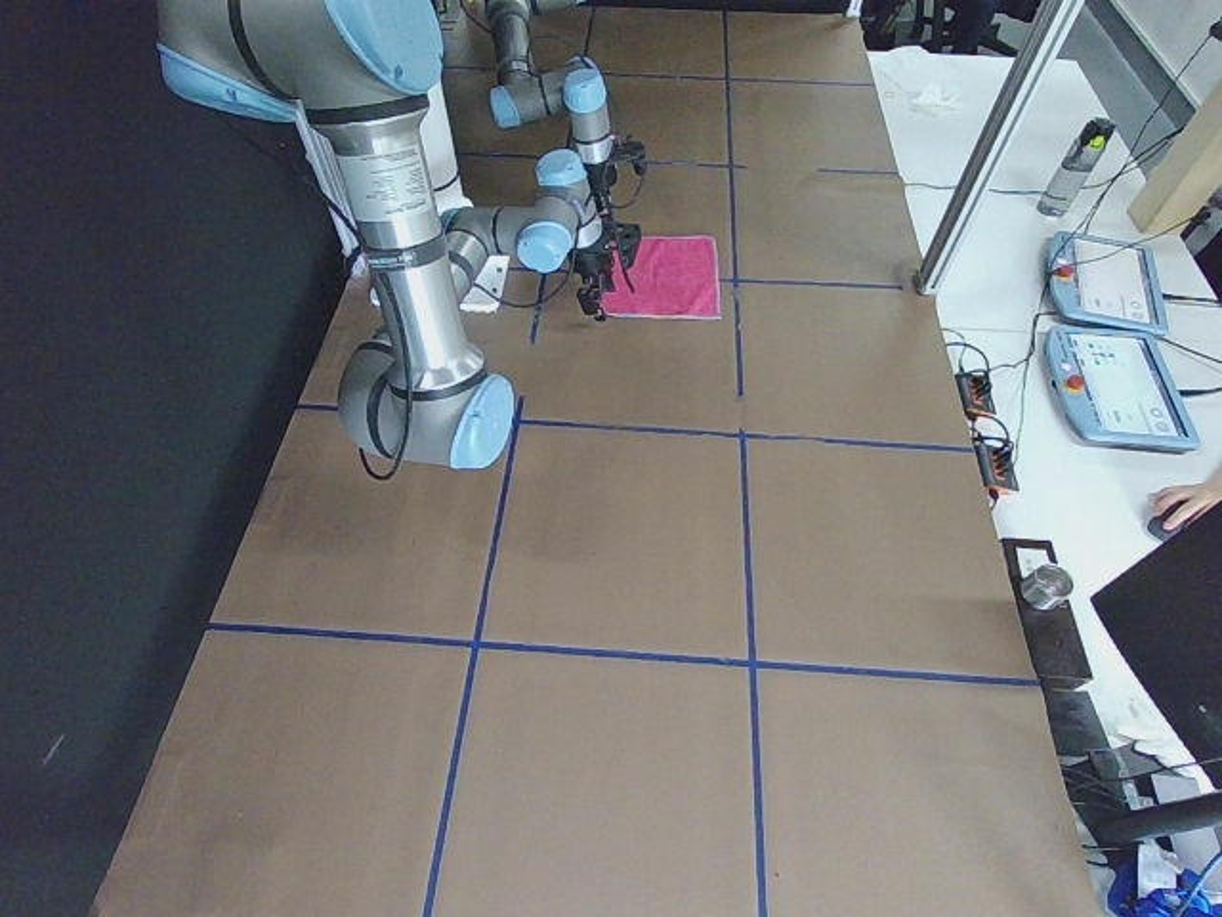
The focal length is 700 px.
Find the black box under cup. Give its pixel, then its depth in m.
(1056, 650), 1.053 m
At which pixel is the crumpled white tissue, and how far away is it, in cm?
(934, 96), 203.9 cm
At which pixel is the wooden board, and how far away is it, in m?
(1186, 172), 1.595 m
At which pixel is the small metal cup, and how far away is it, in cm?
(1045, 587), 107.8 cm
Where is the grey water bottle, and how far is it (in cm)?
(1087, 148), 161.6 cm
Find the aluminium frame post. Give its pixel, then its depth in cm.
(1054, 29), 101.3 cm
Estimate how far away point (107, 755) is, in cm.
99.5
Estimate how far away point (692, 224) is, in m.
1.565
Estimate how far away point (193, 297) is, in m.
1.076
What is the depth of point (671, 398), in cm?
128.2
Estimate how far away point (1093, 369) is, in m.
1.427
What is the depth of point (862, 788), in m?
0.912
